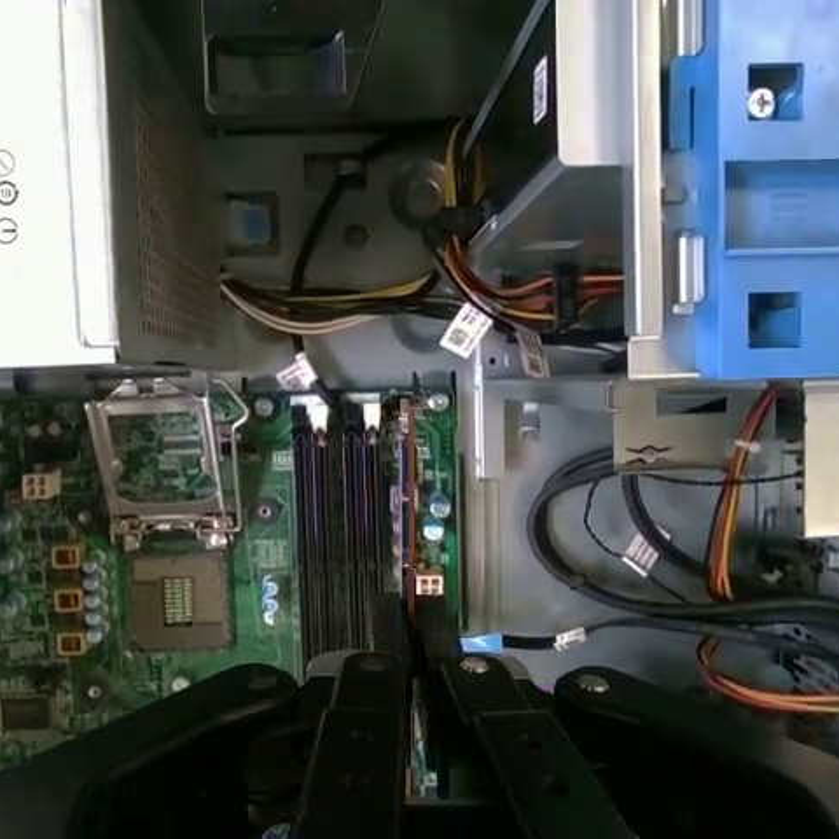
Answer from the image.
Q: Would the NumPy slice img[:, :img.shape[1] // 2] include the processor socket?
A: Yes
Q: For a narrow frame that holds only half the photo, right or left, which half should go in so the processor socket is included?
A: Left
